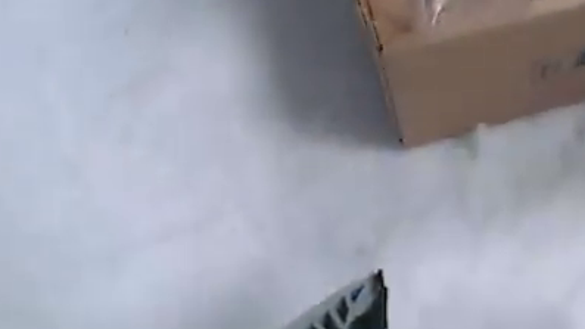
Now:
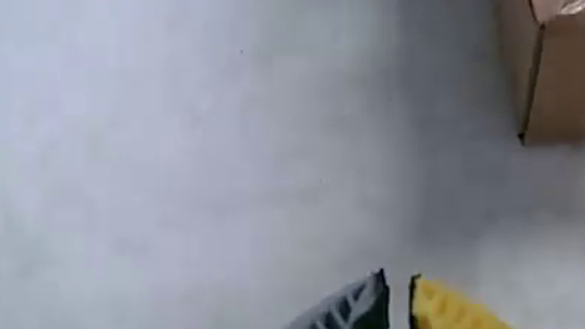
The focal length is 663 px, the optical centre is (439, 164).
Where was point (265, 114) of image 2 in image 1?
[145, 155]
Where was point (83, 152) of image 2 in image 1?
out of view
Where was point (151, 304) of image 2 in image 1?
out of view
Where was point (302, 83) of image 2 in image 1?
[179, 116]
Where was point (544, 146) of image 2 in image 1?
[428, 144]
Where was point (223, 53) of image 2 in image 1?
[94, 98]
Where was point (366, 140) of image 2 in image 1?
[250, 166]
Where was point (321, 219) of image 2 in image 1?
[215, 254]
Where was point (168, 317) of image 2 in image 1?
out of view
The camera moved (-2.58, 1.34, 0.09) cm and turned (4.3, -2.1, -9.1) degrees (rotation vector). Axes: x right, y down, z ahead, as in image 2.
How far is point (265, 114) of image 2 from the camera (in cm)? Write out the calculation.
In image 1: (145, 155)
Lens distortion: small
Corrected for the turn = (145, 155) rotated by (-4.3, 2.1, 9.1) degrees = (175, 161)
Parallax in x = 175 − 265 = -90 px
Pixels from centre = 175 − 439 = -264 px
Depth = (focal length × move right − pixels from centre × move ahead) / parallax = (663 × (-2.58) − (-264) × 0.09) / (-90) = (-1710.54 − (-23.76)) / (-90) = -1686.78 / (-90) = 18.7 cm
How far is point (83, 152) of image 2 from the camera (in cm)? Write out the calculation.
In image 1: out of view, so can't triangulate
Estimated depth ≈ 18.5 cm
